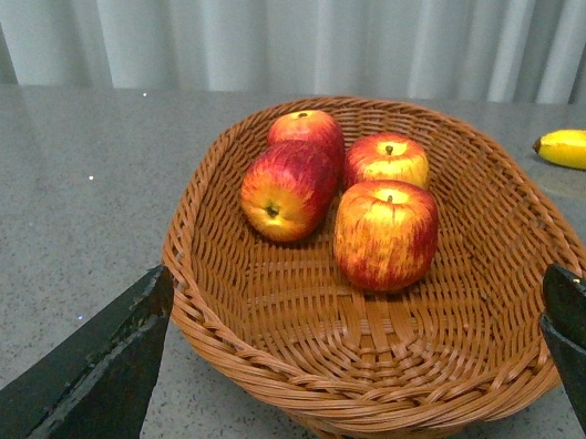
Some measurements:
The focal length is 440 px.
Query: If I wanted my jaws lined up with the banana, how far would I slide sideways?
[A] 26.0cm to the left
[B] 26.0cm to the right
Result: [B] 26.0cm to the right
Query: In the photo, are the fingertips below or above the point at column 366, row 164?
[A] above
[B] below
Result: [B] below
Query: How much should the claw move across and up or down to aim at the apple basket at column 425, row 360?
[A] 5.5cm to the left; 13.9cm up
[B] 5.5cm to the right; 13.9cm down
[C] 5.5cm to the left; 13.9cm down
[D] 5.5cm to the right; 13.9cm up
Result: [B] 5.5cm to the right; 13.9cm down
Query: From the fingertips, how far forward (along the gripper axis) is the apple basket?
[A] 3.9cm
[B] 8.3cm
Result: [B] 8.3cm
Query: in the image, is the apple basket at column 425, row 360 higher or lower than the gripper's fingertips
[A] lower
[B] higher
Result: [A] lower
